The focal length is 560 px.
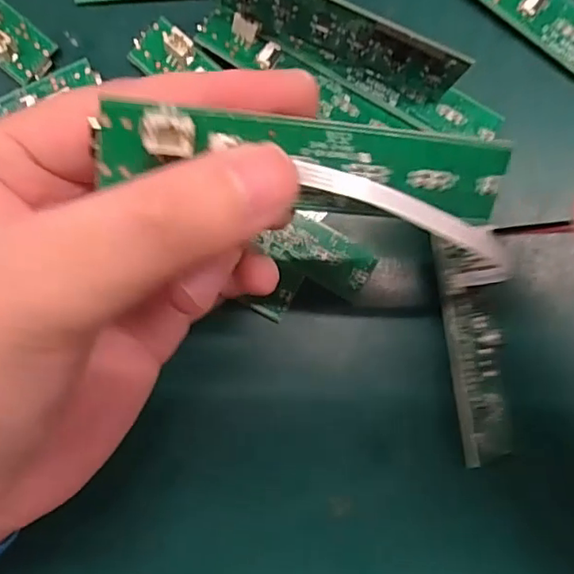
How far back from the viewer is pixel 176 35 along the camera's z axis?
0.186 m

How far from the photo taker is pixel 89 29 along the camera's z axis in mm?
193

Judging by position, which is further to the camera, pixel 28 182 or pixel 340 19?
pixel 340 19

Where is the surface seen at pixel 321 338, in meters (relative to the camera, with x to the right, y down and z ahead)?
(0.011, 0.018, 0.190)

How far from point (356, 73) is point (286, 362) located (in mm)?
98

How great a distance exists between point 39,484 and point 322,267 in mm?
109

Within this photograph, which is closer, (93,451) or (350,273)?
(93,451)

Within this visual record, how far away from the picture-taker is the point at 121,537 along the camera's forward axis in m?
0.170

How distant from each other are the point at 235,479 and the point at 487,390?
3.46 inches

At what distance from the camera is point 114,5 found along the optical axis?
0.637 ft

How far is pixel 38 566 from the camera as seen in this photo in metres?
0.155

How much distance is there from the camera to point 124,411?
0.484 feet

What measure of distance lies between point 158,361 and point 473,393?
0.327ft

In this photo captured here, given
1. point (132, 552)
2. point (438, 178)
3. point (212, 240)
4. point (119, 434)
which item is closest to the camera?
point (212, 240)

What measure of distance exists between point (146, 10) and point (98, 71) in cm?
2.6

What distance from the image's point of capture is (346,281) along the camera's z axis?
0.625 ft

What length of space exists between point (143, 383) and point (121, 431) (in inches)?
0.57

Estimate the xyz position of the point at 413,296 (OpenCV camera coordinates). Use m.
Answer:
(0.041, 0.004, 0.193)

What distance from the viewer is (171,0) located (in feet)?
0.639

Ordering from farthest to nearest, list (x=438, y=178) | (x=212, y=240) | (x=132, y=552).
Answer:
(x=132, y=552), (x=438, y=178), (x=212, y=240)

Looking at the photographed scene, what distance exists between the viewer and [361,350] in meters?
0.190

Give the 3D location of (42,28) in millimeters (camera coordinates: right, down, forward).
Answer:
(-81, -84, 190)

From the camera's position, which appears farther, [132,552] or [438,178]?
[132,552]
